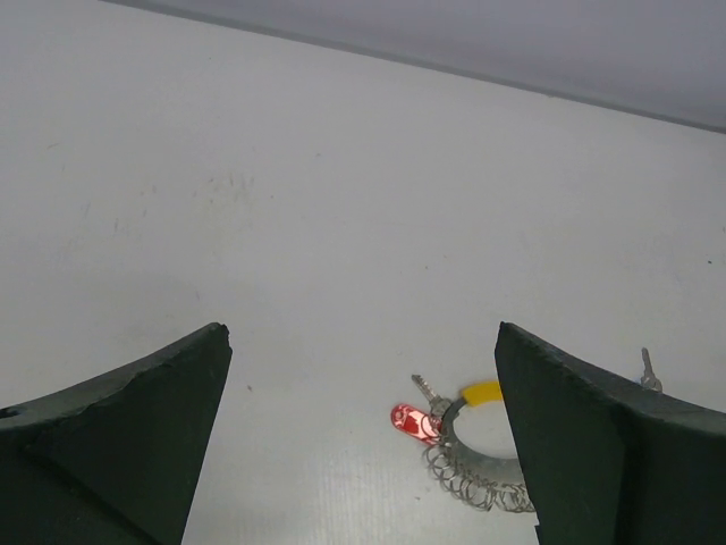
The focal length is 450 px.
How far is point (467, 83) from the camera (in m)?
0.601
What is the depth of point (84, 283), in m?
0.357
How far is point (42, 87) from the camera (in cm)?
42.2
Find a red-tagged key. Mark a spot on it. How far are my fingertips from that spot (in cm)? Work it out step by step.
Where the fingertips would meet: at (363, 331), depth ≈ 14.9 cm
Red-tagged key: at (412, 420), depth ≈ 38.2 cm
Forward = object depth − fingertip depth = 38.2 − 14.9 = 23.3 cm
Right of the fingertips ≈ 4.2 cm
Down from the fingertips ≈ 10.5 cm
Distance = √(forward² + right² + down²) = √(23.3² + 4.2² + 10.5²) = 25.9 cm
